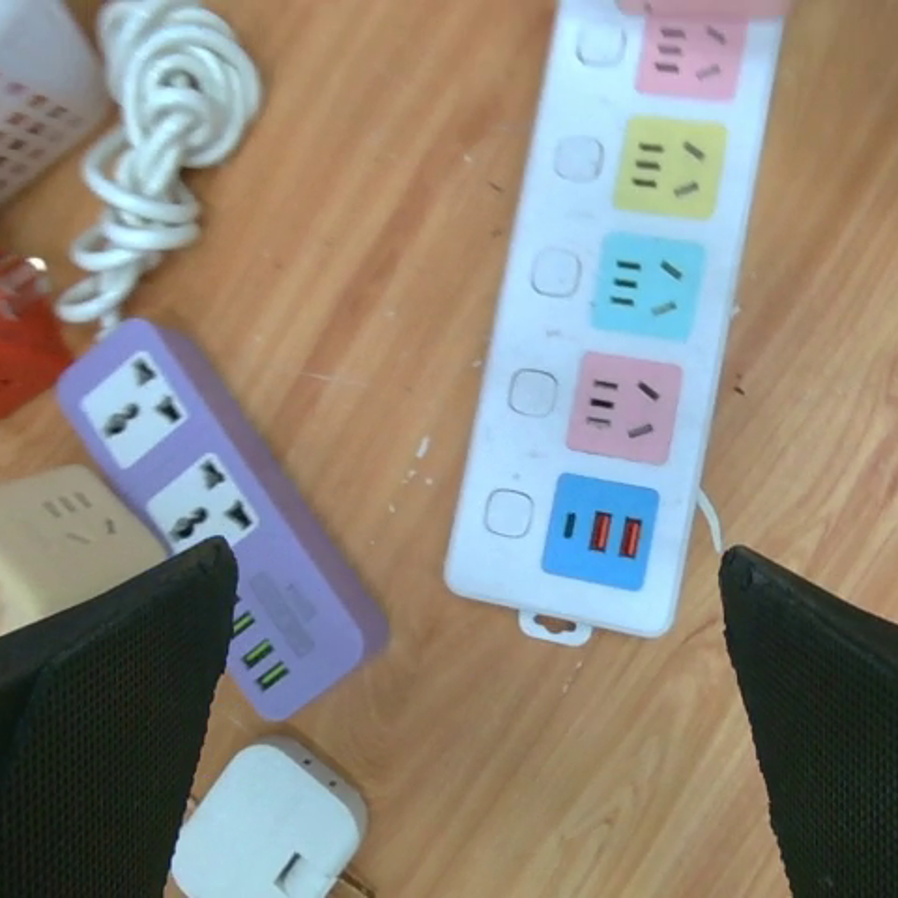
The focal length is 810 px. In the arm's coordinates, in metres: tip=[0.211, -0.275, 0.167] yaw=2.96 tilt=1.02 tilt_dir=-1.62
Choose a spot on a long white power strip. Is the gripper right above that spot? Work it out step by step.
Long white power strip: pixel (614, 304)
Where the gripper would land: (554, 561)
Gap right in the image ~ 0.020 m
Gap up in the image ~ 0.086 m
Image right, in the arm's axes = (cos(yaw), sin(yaw)) = (cos(2.96), sin(2.96)) = (-0.984, 0.181)
Image up, in the arm's axes = (-sin(yaw), cos(yaw)) = (-0.181, -0.984)
Move = gap right * image right + gap up * image up = 0.020 * (-0.984, 0.181) + 0.086 * (-0.181, -0.984) = (-0.035, -0.081) m
New position = tip + move = (0.211, -0.275) + (-0.035, -0.081) = (0.176, -0.356) m
Distance to move = sqrt((-0.035)**2 + (-0.081)**2) = 0.088 m
Lined up (within 0.02 m)? 0.088 >= 0.02, so no
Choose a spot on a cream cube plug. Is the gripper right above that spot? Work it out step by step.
Cream cube plug: pixel (30, 543)
Where the gripper would land: (554, 561)
Gap right in the image ~ -0.162 m
Gap up in the image ~ 0.001 m
Image right, in the arm's axes = (cos(yaw), sin(yaw)) = (cos(2.96), sin(2.96)) = (-0.984, 0.181)
Image up, in the arm's axes = (-sin(yaw), cos(yaw)) = (-0.181, -0.984)
Move = gap right * image right + gap up * image up = -0.162 * (-0.984, 0.181) + 0.001 * (-0.181, -0.984) = (0.159, -0.030) m
New position = tip + move = (0.211, -0.275) + (0.159, -0.030) = (0.370, -0.305) m
Distance to move = sqrt(0.159**2 + (-0.030)**2) = 0.162 m
Lined up (within 0.02 m)? 0.162 >= 0.02, so no
